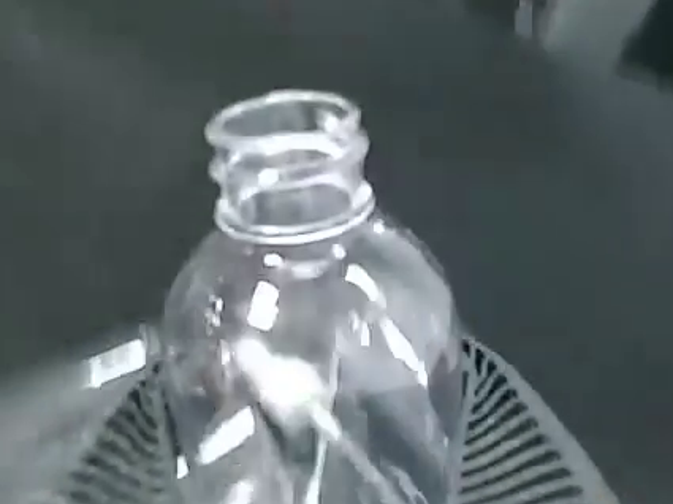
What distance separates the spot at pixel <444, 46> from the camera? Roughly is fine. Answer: 44 centimetres
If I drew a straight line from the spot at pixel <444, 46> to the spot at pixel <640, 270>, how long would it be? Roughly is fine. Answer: 19 centimetres
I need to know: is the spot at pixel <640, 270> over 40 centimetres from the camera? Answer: no
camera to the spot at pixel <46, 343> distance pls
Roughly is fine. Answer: 28 centimetres
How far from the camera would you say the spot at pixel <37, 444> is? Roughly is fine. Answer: 26 centimetres
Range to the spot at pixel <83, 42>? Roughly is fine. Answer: 41 centimetres
